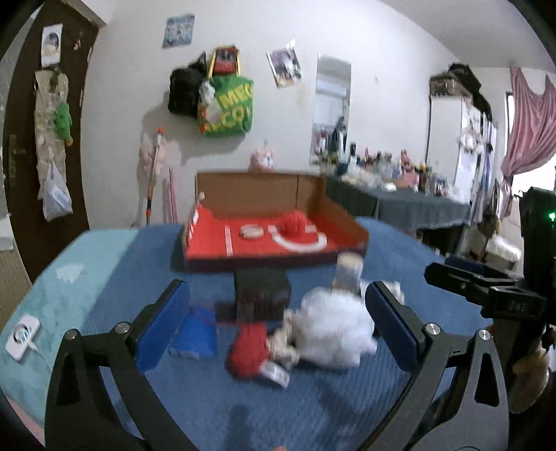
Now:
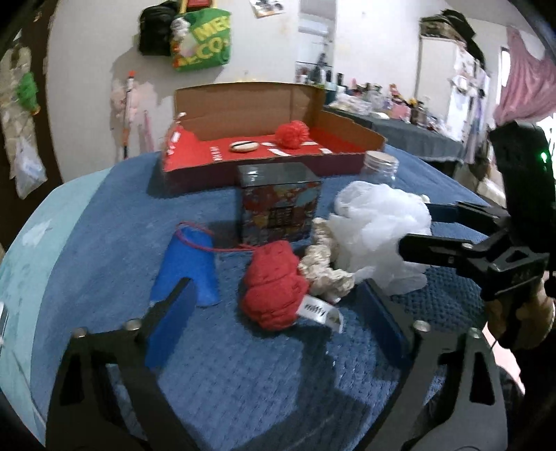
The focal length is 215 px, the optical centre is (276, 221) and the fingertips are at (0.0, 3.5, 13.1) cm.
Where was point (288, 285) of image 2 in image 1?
[256, 354]
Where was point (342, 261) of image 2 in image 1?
[300, 341]
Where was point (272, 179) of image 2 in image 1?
[257, 283]
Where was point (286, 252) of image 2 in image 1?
[260, 332]
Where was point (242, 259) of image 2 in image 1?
[234, 330]
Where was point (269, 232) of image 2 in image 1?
[254, 315]
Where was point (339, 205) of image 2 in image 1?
[303, 304]
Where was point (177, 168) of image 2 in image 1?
[195, 258]
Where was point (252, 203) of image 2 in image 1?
[242, 299]
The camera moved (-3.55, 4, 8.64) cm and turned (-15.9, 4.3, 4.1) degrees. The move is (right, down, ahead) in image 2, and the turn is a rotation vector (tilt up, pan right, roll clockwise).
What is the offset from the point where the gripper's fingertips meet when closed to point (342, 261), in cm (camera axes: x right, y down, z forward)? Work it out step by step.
Same point in image 1: (300, 341)
Lens distortion: large, but it has little effect on this depth
With the camera's turn undone = (300, 341) rotated by (15.9, -4.3, -4.1) degrees = (288, 270)
Parallax in x = 288 − 342 = -54 px
Pixels from centre = 288 − 276 = 12 px
Depth = (focal length × move right − pixels from centre × move ahead) ÷ parallax = (215 × (-3.55) − 12 × 8.64) ÷ (-54) = (-763.25 − 103.68) ÷ (-54) = -866.93 ÷ (-54) = 16.1 cm
Right of the camera ≈ 5.2 cm
Down from the camera ≈ 3.2 cm
From the fingertips = (right, down, depth) − fingertips = (5.2, 3.2, 16.1) − (0.0, 3.5, 13.1) = (5.2, -0.3, 3.0) cm
Would the fingertips close on that exact spot? no
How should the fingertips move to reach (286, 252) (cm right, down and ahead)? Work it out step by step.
Same point in image 1: (260, 332)
Lens distortion: large, but it has little effect on this depth
With the camera's turn undone = (260, 332) rotated by (15.9, -4.3, -4.1) degrees = (251, 266)
Parallax in x = 251 − 286 = -35 px
Pixels from centre = 251 − 276 = -25 px
Depth = (focal length × move right − pixels from centre × move ahead) ÷ parallax = (215 × (-3.55) − (-25) × 8.64) ÷ (-35) = (-763.25 − (-216)) ÷ (-35) = -547.25 ÷ (-35) = 15.6 cm
Right of the camera = (x − centre x) × depth ÷ focal length = (286 − 276) × 15.6 ÷ 215 = 0.7 cm
Down from the camera = (y − centre y) × depth ÷ focal length = (252 − 221) × 15.6 ÷ 215 = 2.2 cm
From the fingertips = (right, down, depth) − fingertips = (0.7, 2.2, 15.6) − (0.0, 3.5, 13.1) = (0.7, -1.3, 2.5) cm
Would the fingertips close on that exact spot? no
